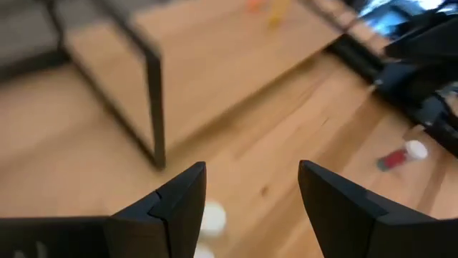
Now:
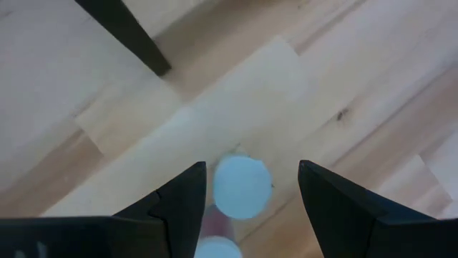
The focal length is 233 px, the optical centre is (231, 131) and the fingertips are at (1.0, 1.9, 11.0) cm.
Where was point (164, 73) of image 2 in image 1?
[161, 170]
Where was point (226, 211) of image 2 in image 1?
[206, 233]
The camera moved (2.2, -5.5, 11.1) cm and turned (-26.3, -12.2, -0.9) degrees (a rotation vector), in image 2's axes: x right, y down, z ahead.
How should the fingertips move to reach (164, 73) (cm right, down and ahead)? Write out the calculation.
In image 1: (161, 170)
Lens distortion: small
Corrected for the turn = (161, 170) rotated by (26.3, 12.2, 0.9) degrees = (212, 60)
Parallax in x = 212 − 164 = 48 px
Pixels from centre = 212 − 231 = -19 px
Depth = (focal length × move right − pixels from centre × move ahead) / parallax = (233 × 2.2 − (-19) × 11.1) / 48 = (512.6 − (-210.9)) / 48 = 723.5 / 48 = 15.1 cm
Right of the camera = (x − centre x) × depth / focal length = (164 − 231) × 15.1 / 233 = -4.3 cm
Down from the camera = (y − centre y) × depth / focal length = (73 − 131) × 15.1 / 233 = -3.8 cm
From the fingertips = (right, down, depth) − fingertips = (-4.3, -3.8, 15.1) − (1.0, 1.9, 11.0) = (-5.3, -5.7, 4.1) cm
Between the fingers? no
